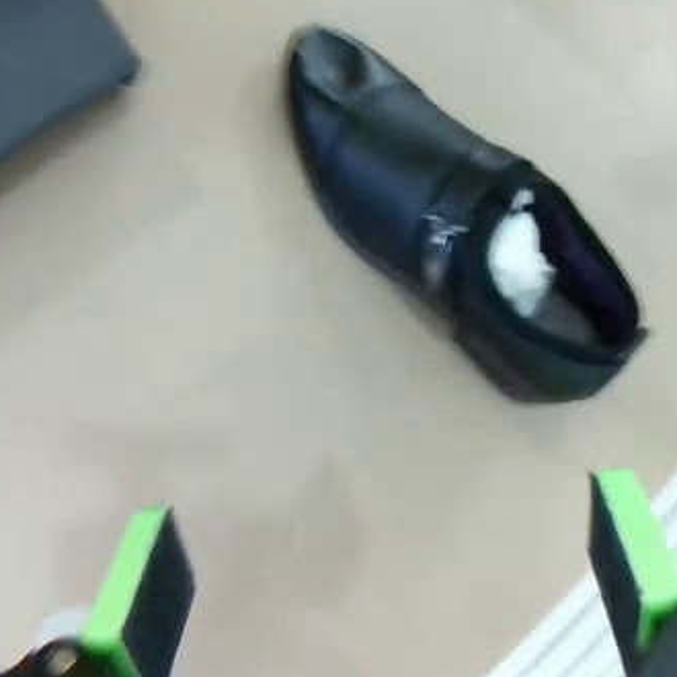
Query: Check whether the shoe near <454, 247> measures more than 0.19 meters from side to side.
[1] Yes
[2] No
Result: 2
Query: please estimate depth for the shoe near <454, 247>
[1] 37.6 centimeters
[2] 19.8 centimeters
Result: 1
